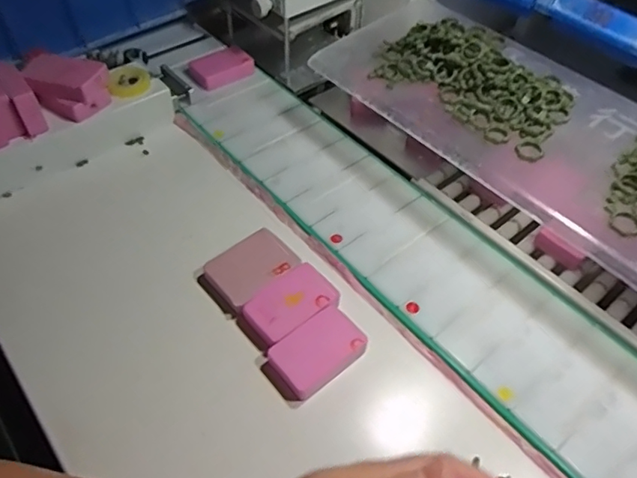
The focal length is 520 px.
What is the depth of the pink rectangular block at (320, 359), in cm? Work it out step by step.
Edges: (274, 386), (353, 322)
Real size ≈ 7.9 cm
Size in pixels = √((353 - 274)² + (386 - 322)²) = 102 px
Distance = focal length · real size / size in pixels = 520 · 7.9 / 102 = 40.3 cm
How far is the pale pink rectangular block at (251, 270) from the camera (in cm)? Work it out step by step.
Edges: (216, 292), (282, 241)
Real size ≈ 7.2 cm
Size in pixels = √((282 - 216)² + (292 - 241)²) = 83 px
Distance = focal length · real size / size in pixels = 520 · 7.2 / 83 = 45.1 cm
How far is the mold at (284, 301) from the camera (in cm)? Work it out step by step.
Edges: (249, 331), (328, 282)
Real size ≈ 7.7 cm
Size in pixels = √((328 - 249)² + (331 - 282)²) = 93 px
Distance = focal length · real size / size in pixels = 520 · 7.7 / 93 = 43.1 cm
